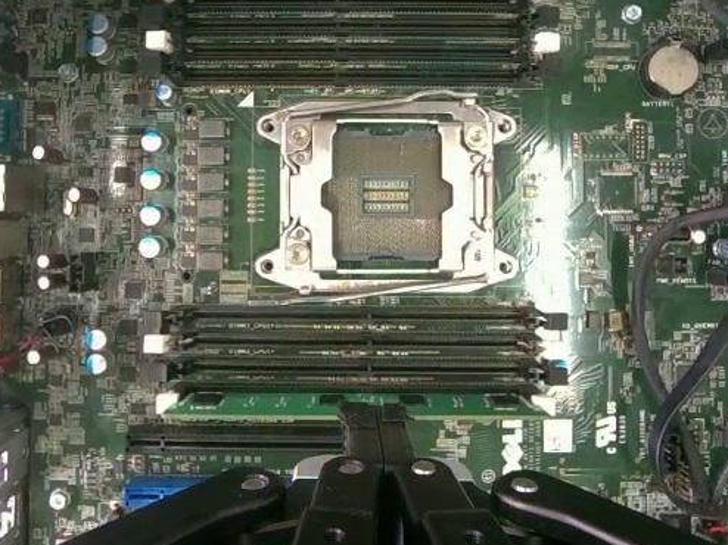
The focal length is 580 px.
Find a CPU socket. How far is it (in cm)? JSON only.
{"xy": [385, 180], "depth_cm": 23.0}
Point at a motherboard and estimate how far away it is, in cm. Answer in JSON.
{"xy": [333, 187], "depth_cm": 23.0}
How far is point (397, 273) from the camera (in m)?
0.229
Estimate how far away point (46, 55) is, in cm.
23.7
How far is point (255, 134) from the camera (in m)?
0.234
